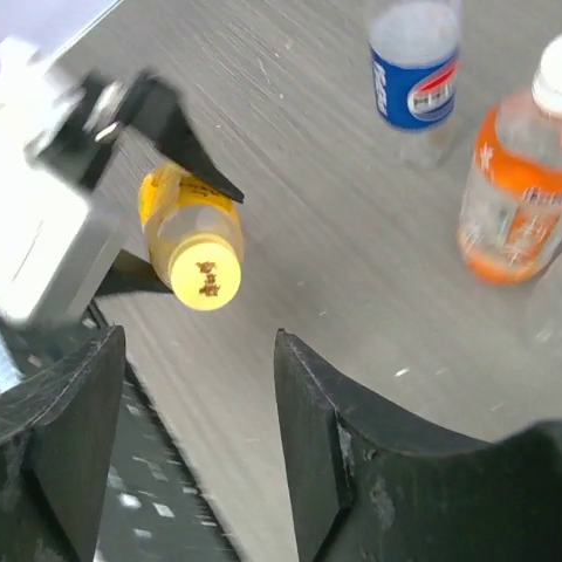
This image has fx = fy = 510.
Poking the yellow-orange juice bottle @ column 187, row 216 so it drifts toward the orange-drink bottle @ column 553, row 134: right or left side, as the camera sees it?
Answer: Left.
If you removed whichever of the Pepsi bottle @ column 412, row 26 or the yellow-orange juice bottle @ column 187, row 216 is further left in the image, which would remain?
Answer: The Pepsi bottle.
Moving a pointer leftward across the image, is the yellow cap @ column 205, row 268 reached after the Pepsi bottle @ column 412, row 26?
Answer: Yes.
Taking the top-left corner as the origin, which would have the minimum y pixel coordinate, the Pepsi bottle @ column 412, row 26 or the yellow cap @ column 205, row 268?
Answer: The Pepsi bottle.
In a mirror-image copy of the picture, is the orange-drink bottle @ column 553, row 134 farther right than the yellow cap @ column 205, row 268?
Answer: No.
